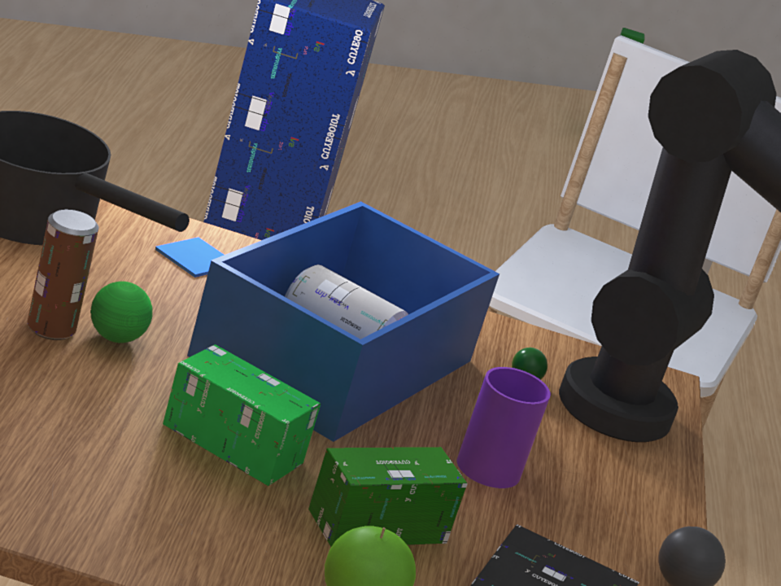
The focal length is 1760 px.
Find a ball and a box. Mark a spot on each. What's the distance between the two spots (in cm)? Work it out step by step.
Ball: at (691, 557), depth: about 173.8 cm
Box: at (241, 414), depth: about 173.4 cm
Offset in the image plane: about 46.7 cm
Depth offset = 173.8 - 173.4 = 0.4 cm
Distance = sqrt(offset in the image plane^2 + depth offset^2) = sqrt(46.7^2 + 0.4^2) = 46.7 cm
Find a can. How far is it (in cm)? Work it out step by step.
Position in the image: (62, 274)
Opposite edges: (48, 339), (76, 211)
Apparent size = sqrt((76 - 48)^2 + (339 - 211)^2) = 131 px
Physical size: about 14.1 cm
Depth = focal length * physical size / apparent size = 1760 * 14.1 / 131 = 189.4 cm
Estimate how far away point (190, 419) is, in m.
1.768
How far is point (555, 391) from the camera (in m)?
2.085
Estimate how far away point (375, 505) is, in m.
1.671
